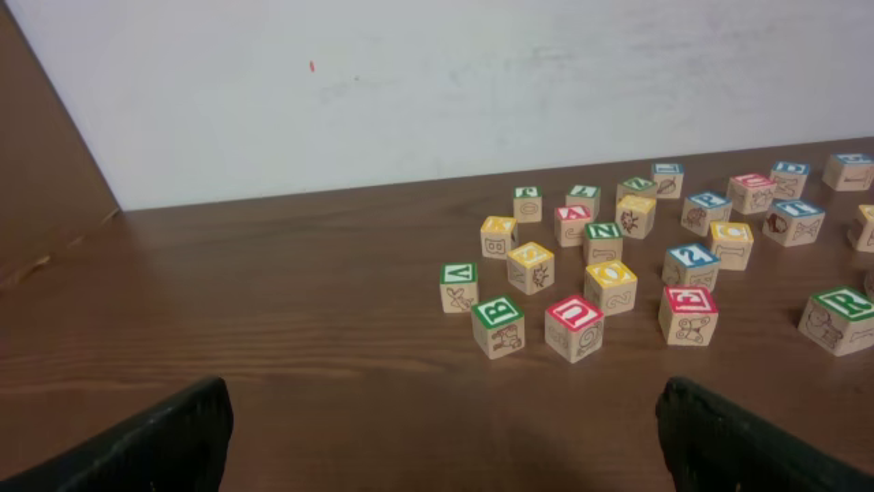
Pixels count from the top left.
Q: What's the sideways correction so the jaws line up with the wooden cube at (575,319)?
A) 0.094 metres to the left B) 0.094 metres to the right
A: B
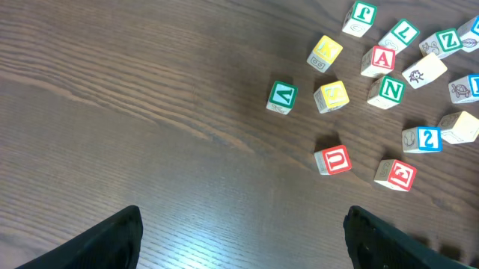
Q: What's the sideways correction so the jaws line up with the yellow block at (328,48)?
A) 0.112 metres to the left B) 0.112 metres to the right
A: B
